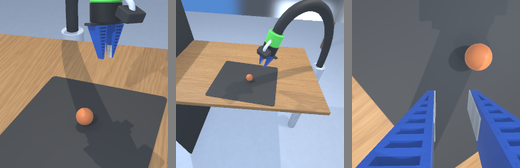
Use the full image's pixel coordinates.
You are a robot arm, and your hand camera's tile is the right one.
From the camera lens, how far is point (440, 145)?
29.4 centimetres

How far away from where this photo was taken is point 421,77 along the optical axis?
25.4 cm

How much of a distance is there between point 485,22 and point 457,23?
49 millimetres

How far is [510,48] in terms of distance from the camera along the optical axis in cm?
27.1

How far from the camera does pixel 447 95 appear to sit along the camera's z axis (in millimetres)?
271

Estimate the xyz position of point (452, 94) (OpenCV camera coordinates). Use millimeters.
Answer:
(29, 18, 272)

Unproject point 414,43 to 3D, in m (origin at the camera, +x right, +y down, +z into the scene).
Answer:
(-0.033, -0.064, 0.238)

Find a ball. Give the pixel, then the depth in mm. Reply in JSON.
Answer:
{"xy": [478, 57], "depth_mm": 221}

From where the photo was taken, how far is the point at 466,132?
0.298 metres

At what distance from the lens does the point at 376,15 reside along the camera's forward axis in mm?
218

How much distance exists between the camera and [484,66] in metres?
0.228

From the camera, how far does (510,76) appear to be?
0.286 m
